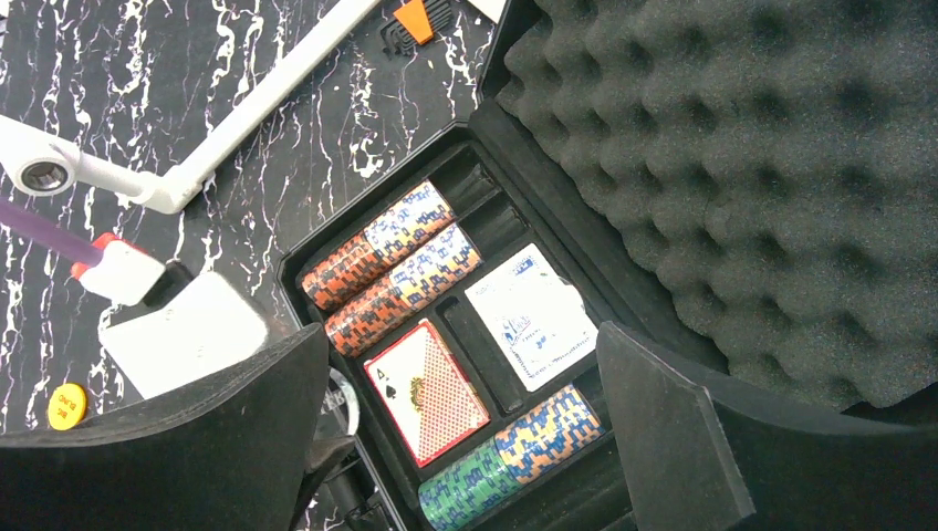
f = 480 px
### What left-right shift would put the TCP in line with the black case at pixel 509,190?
right 0.034 m

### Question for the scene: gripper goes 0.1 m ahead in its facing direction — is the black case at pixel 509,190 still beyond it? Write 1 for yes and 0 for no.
1

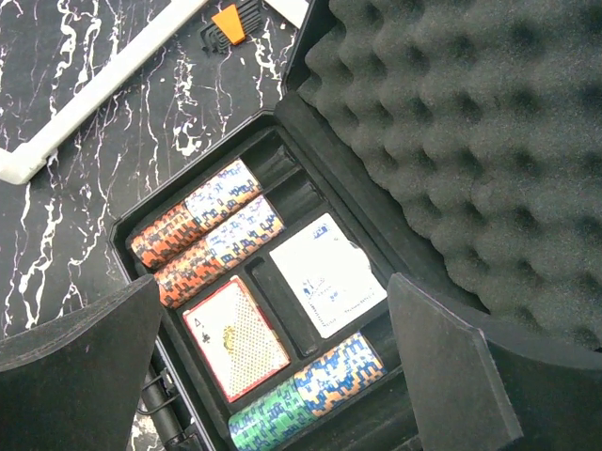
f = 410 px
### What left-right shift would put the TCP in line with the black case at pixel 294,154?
right 0.018 m

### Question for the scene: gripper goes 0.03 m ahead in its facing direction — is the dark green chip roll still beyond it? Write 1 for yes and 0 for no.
0

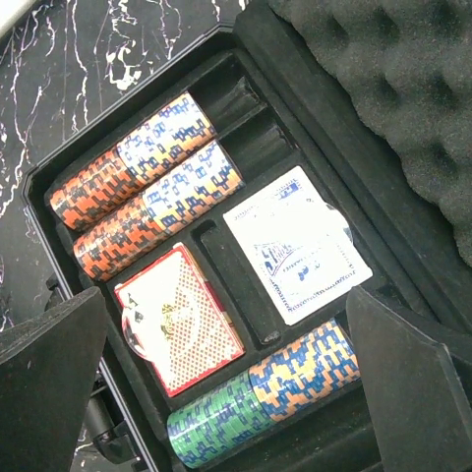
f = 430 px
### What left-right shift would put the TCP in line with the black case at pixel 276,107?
right 0.034 m

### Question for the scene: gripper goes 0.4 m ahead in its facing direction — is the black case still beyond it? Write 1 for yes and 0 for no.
0

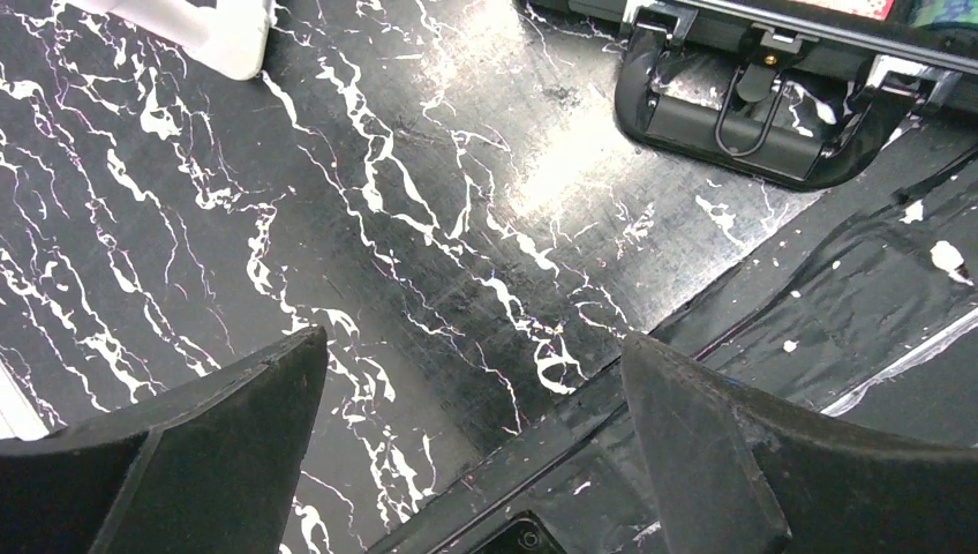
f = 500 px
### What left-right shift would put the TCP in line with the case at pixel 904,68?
right 0.200 m

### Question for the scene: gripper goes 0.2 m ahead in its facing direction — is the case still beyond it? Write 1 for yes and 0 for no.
0

